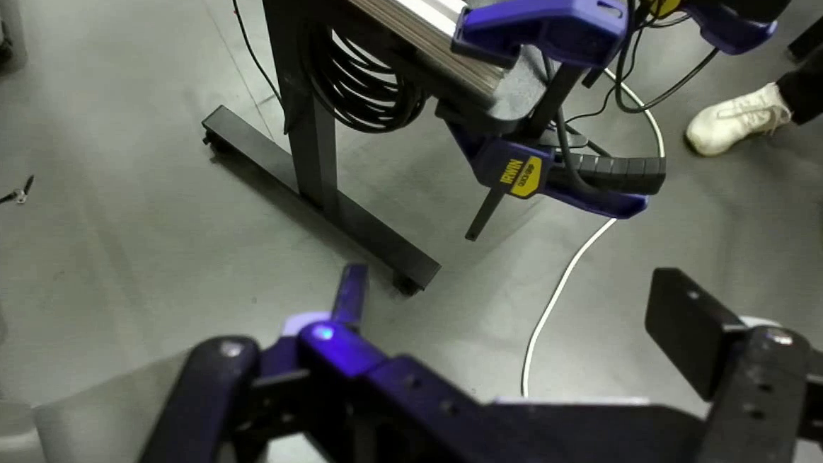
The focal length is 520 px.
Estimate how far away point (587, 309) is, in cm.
113.6
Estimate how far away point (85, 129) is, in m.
1.104
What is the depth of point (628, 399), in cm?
108.0
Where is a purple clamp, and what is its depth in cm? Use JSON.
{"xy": [571, 20], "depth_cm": 24.0}
